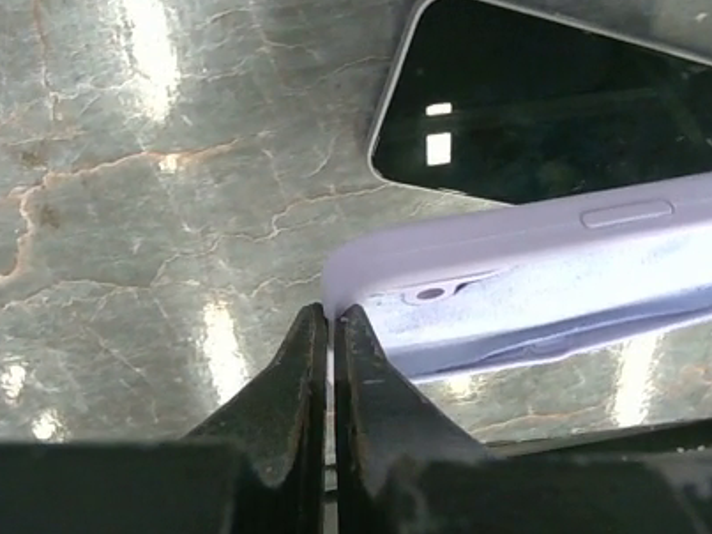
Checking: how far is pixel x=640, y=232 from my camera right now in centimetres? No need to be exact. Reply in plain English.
Estimated at 14 centimeters.
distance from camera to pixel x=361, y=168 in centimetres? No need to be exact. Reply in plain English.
Roughly 26 centimeters.
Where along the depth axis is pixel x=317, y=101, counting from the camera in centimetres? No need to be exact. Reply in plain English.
That's 24 centimeters.
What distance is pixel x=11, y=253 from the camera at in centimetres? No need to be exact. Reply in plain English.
Around 26 centimeters.
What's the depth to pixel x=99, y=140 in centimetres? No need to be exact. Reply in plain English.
Close to 24 centimeters.
